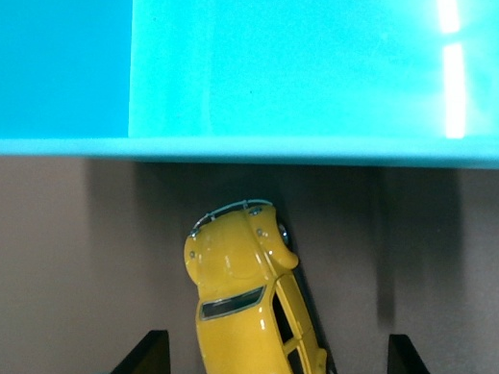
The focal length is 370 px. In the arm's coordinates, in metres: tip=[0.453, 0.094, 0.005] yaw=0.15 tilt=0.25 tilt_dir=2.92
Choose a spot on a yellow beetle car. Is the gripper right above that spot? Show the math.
Yellow beetle car: at (253, 316)
Spot straight below the gripper: (279, 354)
Offset right in the image ≈ -0.006 m
Offset up in the image ≈ 0.021 m
Image right, in the arm's axes = (cos(yaw), sin(yaw)) = (cos(0.15), sin(0.15)) = (0.989, 0.149)
Image up, in the arm's axes = (-sin(yaw), cos(yaw)) = (-0.149, 0.989)
Move = offset right * image right + offset up * image up = -0.006 * (0.989, 0.149) + 0.021 * (-0.149, 0.989) = (-0.009, 0.020) m
New position = tip + move = (0.453, 0.094) + (-0.009, 0.020) = (0.444, 0.114) m
Distance to move = sqrt((-0.009)^2 + 0.020^2) = 0.022 m
Lined up (within 0.02 m)? 0.022 >= 0.02, so no
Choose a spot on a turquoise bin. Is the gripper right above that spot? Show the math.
Turquoise bin: at (281, 74)
Spot straight below the gripper: (279, 354)
Offset right in the image ≈ 0.000 m
Offset up in the image ≈ 0.128 m
Image right, in the arm's axes = (cos(yaw), sin(yaw)) = (cos(0.15), sin(0.15)) = (0.989, 0.149)
Image up, in the arm's axes = (-sin(yaw), cos(yaw)) = (-0.149, 0.989)
Move = offset right * image right + offset up * image up = 0.000 * (0.989, 0.149) + 0.128 * (-0.149, 0.989) = (-0.019, 0.127) m
New position = tip + move = (0.453, 0.094) + (-0.019, 0.127) = (0.434, 0.221) m
Distance to move = sqrt((-0.019)^2 + 0.127^2) = 0.128 m
Lined up (within 0.02 m)? 0.128 >= 0.02, so no
